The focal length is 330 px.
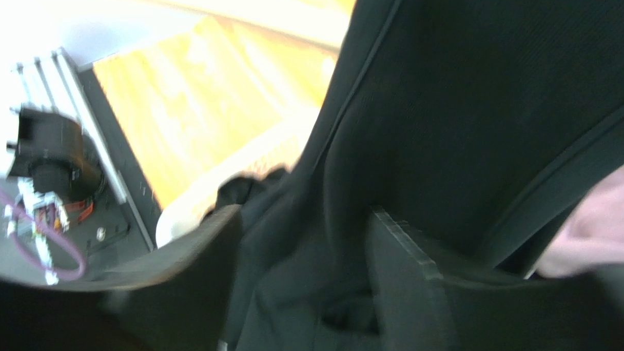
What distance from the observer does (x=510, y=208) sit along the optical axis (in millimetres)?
127

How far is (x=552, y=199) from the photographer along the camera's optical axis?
11.9 cm

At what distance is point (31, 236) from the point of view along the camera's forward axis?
45.0 centimetres

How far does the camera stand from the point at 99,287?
0.200ft

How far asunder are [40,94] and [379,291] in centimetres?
69.1

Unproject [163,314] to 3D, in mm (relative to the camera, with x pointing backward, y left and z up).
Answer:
(-73, 33, -31)

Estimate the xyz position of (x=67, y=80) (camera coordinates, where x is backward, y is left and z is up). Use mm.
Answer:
(-582, 441, 172)

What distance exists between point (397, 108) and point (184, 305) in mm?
90

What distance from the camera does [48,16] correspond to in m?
0.553

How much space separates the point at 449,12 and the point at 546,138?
5.3 centimetres

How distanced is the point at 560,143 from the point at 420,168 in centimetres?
4.5

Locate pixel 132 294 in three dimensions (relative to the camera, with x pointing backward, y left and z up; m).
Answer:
(-0.060, 0.033, -0.022)

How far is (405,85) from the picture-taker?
0.111 meters

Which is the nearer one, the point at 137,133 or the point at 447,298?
the point at 447,298

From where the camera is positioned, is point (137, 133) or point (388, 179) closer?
point (388, 179)

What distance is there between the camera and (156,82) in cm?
58.9

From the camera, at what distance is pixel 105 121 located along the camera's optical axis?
0.551m

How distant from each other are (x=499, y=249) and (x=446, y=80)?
75 mm

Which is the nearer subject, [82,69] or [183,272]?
[183,272]

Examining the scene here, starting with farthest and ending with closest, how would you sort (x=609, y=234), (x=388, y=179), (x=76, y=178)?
(x=76, y=178)
(x=609, y=234)
(x=388, y=179)

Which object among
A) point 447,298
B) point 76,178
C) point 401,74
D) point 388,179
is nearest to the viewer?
point 447,298

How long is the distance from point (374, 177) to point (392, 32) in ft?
0.174

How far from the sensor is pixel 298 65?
61.7cm
